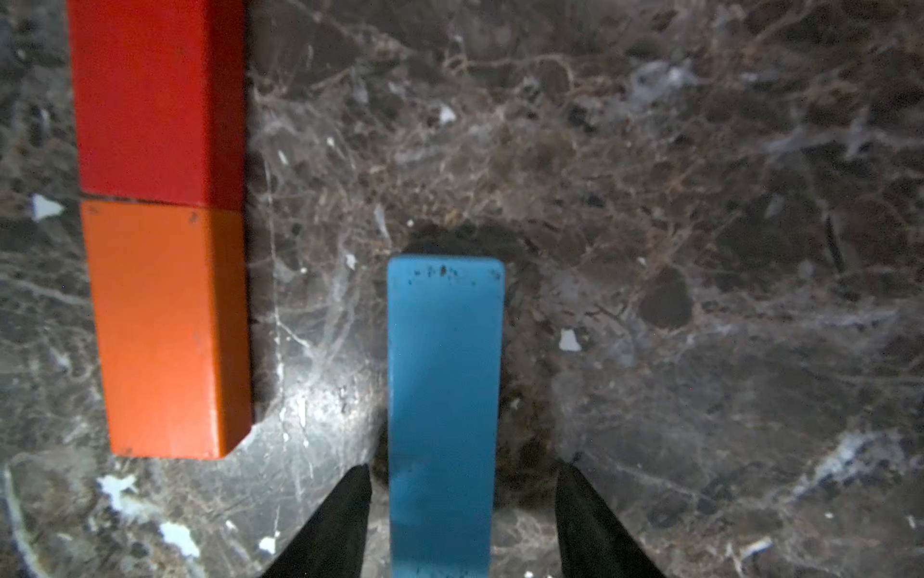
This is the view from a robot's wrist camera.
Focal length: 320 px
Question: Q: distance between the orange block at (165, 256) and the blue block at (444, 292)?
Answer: 0.067 m

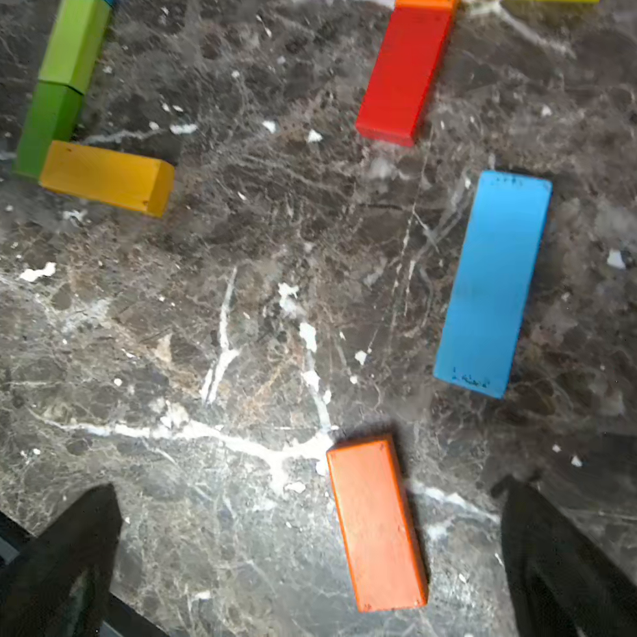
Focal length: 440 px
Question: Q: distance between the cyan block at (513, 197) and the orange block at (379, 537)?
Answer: 0.146 m

